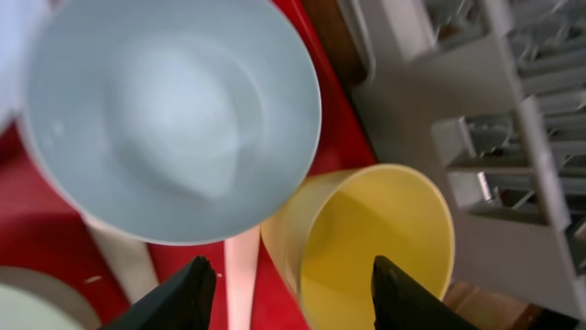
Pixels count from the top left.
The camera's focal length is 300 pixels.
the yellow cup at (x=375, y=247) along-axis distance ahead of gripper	50mm.
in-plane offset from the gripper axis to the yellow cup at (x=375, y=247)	44mm to the right, 35mm down.
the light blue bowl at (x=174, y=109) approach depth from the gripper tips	85mm.
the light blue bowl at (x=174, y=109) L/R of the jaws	Left.
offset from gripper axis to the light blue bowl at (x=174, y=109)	63mm to the left, 29mm up.
